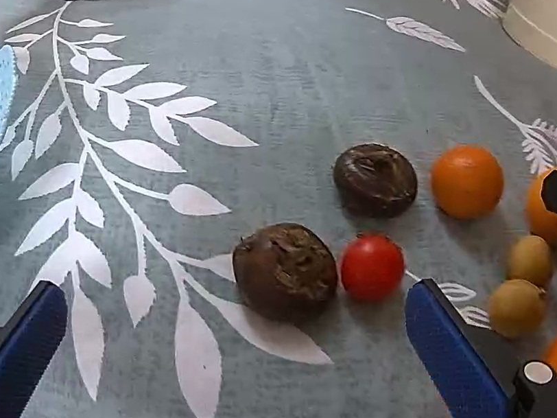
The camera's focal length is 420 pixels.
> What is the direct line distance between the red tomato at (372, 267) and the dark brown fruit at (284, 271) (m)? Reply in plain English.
Measured point to point, the red tomato at (372, 267) and the dark brown fruit at (284, 271) are 0.036 m apart.
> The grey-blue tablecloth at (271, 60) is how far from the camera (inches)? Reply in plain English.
The grey-blue tablecloth at (271, 60) is at a depth of 11.4 in.
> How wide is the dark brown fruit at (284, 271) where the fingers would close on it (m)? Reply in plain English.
Width-wise, the dark brown fruit at (284, 271) comes in at 0.039 m.
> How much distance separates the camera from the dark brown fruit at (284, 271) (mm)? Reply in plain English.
The range from the camera to the dark brown fruit at (284, 271) is 154 mm.
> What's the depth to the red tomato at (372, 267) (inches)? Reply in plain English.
The range from the camera to the red tomato at (372, 267) is 6.2 in.
